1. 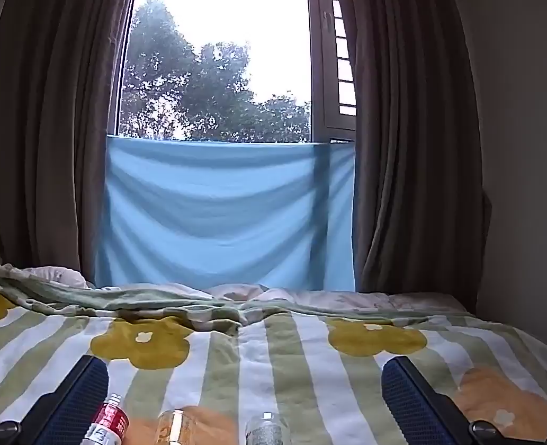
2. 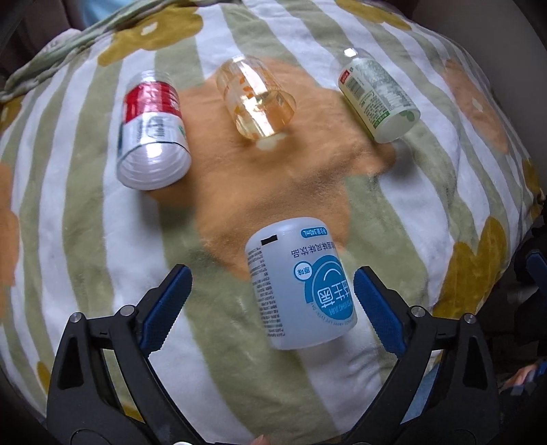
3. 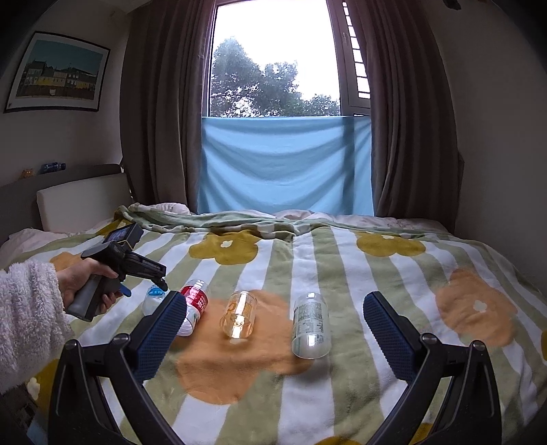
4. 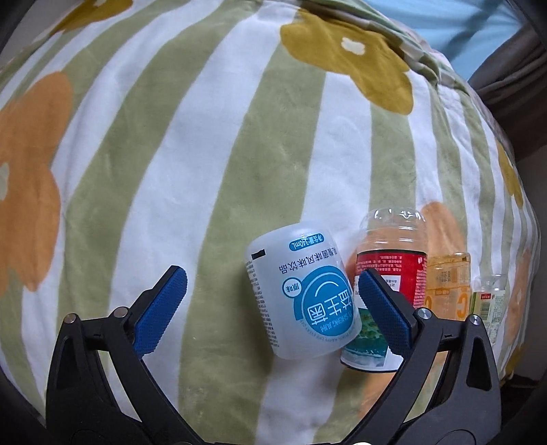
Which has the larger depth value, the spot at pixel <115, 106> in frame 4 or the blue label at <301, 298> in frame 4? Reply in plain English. Of the two, the spot at pixel <115, 106> in frame 4 and the blue label at <301, 298> in frame 4, the farther is the spot at pixel <115, 106> in frame 4.
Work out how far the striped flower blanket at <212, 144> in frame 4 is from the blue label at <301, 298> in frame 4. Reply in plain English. The 3D distance between the striped flower blanket at <212, 144> in frame 4 and the blue label at <301, 298> in frame 4 comes to 14.0 centimetres.
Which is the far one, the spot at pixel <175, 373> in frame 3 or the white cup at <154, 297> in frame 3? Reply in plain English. Of the two, the spot at pixel <175, 373> in frame 3 and the white cup at <154, 297> in frame 3, the farther is the white cup at <154, 297> in frame 3.
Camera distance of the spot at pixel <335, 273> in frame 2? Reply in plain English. Measured from the camera, the spot at pixel <335, 273> in frame 2 is 11.7 centimetres away.
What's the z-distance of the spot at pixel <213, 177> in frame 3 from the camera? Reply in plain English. In camera coordinates, the spot at pixel <213, 177> in frame 3 has a depth of 124.6 centimetres.
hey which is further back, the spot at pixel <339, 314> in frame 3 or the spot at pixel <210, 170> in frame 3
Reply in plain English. Between the spot at pixel <339, 314> in frame 3 and the spot at pixel <210, 170> in frame 3, the one lying at greater depth is the spot at pixel <210, 170> in frame 3.
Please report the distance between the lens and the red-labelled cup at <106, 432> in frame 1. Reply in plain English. The range from the camera to the red-labelled cup at <106, 432> in frame 1 is 31.6 centimetres.
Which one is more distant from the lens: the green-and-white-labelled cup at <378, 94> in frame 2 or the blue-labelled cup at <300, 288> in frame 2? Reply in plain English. Between the green-and-white-labelled cup at <378, 94> in frame 2 and the blue-labelled cup at <300, 288> in frame 2, the greater distance from the camera belongs to the green-and-white-labelled cup.
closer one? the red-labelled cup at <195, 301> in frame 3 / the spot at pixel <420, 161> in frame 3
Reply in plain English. Of the red-labelled cup at <195, 301> in frame 3 and the spot at pixel <420, 161> in frame 3, nearest the camera position is the red-labelled cup at <195, 301> in frame 3.
